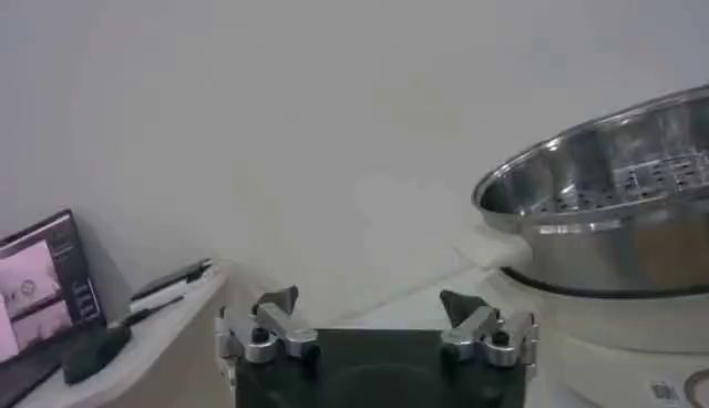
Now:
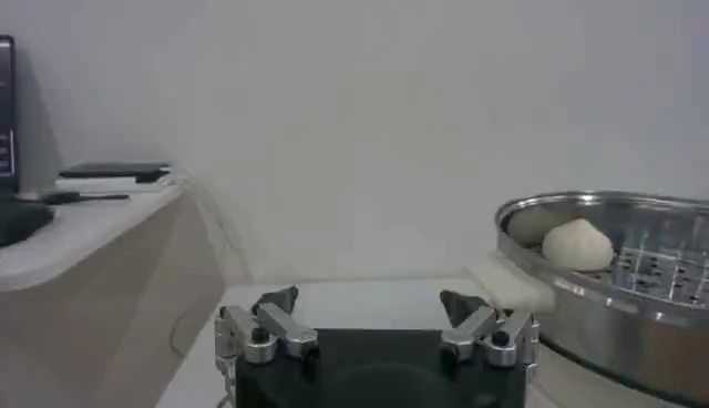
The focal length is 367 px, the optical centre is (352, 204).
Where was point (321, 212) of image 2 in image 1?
[347, 248]
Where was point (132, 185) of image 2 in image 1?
[184, 286]
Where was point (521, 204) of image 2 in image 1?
[496, 174]
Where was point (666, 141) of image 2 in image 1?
[634, 51]
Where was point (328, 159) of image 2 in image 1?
[333, 200]
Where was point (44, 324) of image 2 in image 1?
out of view
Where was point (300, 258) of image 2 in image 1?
[346, 295]
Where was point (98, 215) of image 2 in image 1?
[163, 320]
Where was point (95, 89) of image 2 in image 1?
[135, 222]
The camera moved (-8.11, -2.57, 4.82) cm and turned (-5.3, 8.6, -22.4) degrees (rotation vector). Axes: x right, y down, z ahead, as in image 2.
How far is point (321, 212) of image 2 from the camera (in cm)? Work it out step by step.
Same point in image 1: (347, 248)
Lens distortion: small
With the camera's turn undone = (347, 248) rotated by (5.3, -8.6, 22.4) degrees = (283, 199)
Parallax in x = 283 − 321 = -38 px
Pixels from centre = 283 − 352 = -69 px
Depth = (focal length × move right − pixels from centre × move ahead) ÷ parallax = (367 × (-8.11) − (-69) × 4.82) ÷ (-38) = (-2976.37 − (-332.58)) ÷ (-38) = -2643.79 ÷ (-38) = 69.6 cm
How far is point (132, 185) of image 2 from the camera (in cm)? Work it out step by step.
Same point in image 1: (184, 286)
Lens distortion: small
With the camera's turn undone = (184, 286) rotated by (5.3, -8.6, 22.4) degrees = (101, 171)
Parallax in x = 101 − 132 = -31 px
Pixels from centre = 101 − 352 = -251 px
Depth = (focal length × move right − pixels from centre × move ahead) ÷ parallax = (367 × (-8.11) − (-251) × 4.82) ÷ (-31) = (-2976.37 − (-1209.82)) ÷ (-31) = -1766.55 ÷ (-31) = 57.0 cm
